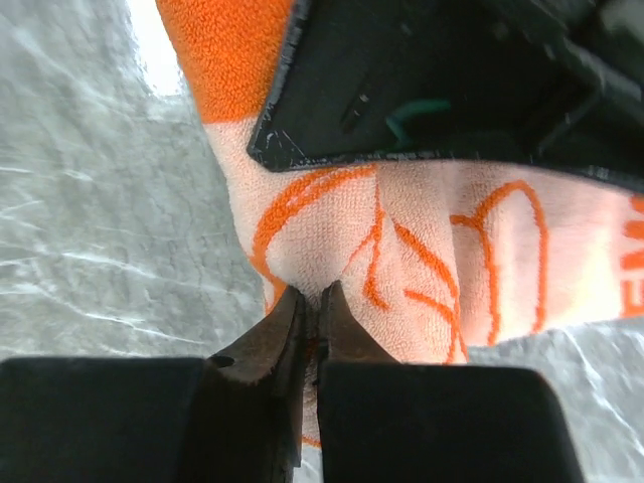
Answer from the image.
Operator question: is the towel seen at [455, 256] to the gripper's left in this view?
no
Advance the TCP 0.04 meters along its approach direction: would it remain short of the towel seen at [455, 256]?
no
